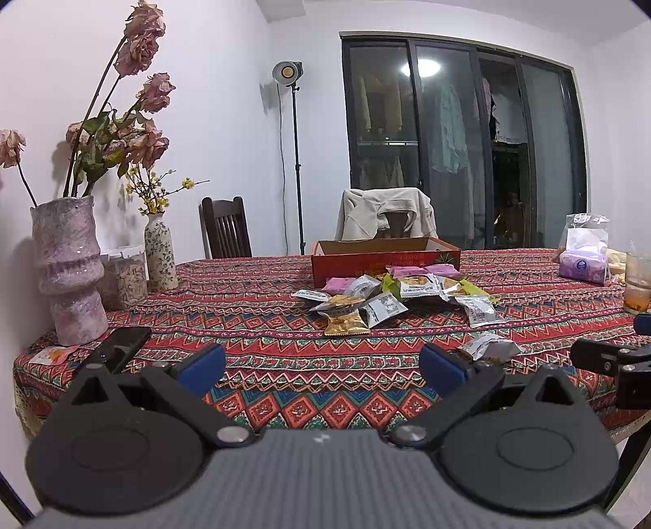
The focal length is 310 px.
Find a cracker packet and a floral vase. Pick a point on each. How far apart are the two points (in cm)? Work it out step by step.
Cracker packet: at (381, 307), depth ≈ 46.4 cm
Floral vase: at (161, 267), depth ≈ 66.1 cm
Offset in the image plane ≈ 48.3 cm
Depth offset = 66.1 − 46.4 = 19.7 cm
Distance = √(offset in the image plane² + depth offset²) = √(48.3² + 19.7²) = 52.2 cm
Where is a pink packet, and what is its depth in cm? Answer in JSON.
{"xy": [335, 285], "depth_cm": 58.4}
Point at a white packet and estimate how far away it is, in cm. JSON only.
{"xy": [480, 311], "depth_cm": 42.0}
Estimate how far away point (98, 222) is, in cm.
56.9
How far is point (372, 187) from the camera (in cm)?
242.3
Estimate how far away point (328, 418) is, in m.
0.252
